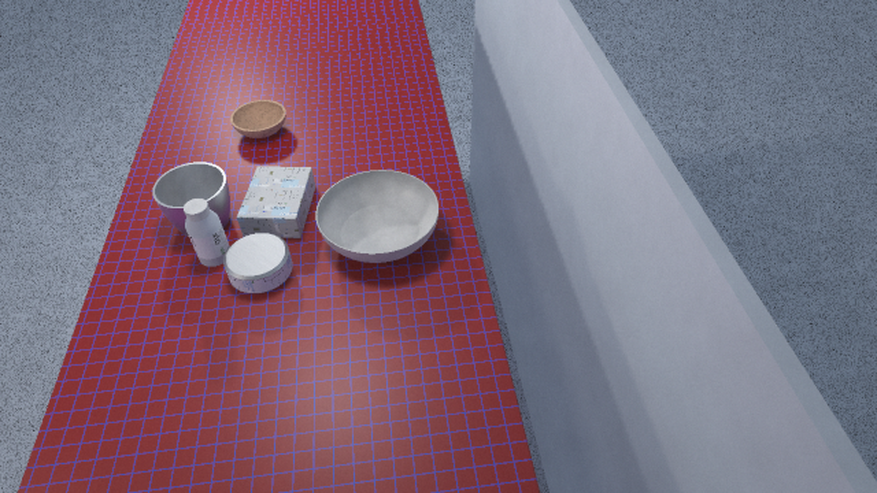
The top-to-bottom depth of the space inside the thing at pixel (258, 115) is 0.030 m.
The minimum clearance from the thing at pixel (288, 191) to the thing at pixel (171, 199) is 0.019 m.
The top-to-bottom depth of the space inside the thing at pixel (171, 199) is 0.066 m.
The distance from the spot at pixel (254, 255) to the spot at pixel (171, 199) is 0.182 m.
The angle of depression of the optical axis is 46°.
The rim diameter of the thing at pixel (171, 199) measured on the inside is 0.092 m.
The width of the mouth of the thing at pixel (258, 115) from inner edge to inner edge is 0.084 m.
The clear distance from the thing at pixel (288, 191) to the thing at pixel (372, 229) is 0.030 m.
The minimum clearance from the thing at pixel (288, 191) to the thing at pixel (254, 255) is 0.022 m.
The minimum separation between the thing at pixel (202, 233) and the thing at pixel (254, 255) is 0.013 m.
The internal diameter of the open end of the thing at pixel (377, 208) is 0.166 m.
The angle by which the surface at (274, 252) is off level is 0°.
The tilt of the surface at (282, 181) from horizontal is 0°.
